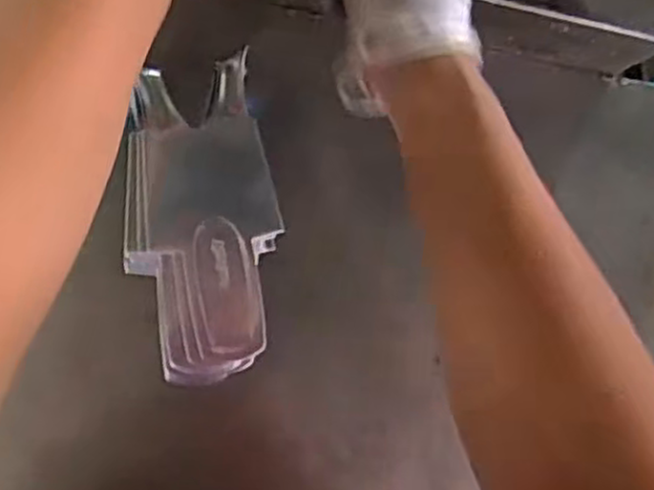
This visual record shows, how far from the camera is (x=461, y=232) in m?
0.300

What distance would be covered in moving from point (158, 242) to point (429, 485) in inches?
8.91

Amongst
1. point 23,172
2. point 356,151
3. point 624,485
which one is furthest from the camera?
point 356,151

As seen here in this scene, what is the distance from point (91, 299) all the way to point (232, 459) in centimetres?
13.0

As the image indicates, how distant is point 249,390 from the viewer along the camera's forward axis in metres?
0.457

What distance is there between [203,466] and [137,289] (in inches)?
4.60

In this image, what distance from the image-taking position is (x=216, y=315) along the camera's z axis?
41.9cm

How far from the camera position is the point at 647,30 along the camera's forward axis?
0.444 meters

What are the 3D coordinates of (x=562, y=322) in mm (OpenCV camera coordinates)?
(88, 29, 280)

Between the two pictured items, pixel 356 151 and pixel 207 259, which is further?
pixel 356 151

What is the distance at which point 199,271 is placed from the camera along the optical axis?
1.362 feet

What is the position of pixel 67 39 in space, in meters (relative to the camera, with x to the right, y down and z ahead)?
(-0.084, -0.067, 0.238)

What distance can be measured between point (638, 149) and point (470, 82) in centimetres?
26.4

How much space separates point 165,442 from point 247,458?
5.1cm

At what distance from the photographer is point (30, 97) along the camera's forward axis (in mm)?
226

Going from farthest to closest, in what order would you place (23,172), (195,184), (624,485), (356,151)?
(356,151)
(195,184)
(624,485)
(23,172)

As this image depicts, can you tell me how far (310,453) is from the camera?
456mm

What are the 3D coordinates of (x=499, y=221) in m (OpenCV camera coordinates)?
(0.067, -0.009, 0.290)

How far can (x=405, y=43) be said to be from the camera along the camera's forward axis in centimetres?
29.2

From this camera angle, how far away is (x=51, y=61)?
0.233 metres

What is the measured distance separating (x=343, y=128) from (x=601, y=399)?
0.857 feet

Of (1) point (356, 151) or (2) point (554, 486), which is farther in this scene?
(1) point (356, 151)

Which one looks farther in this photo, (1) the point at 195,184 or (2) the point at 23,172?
(1) the point at 195,184
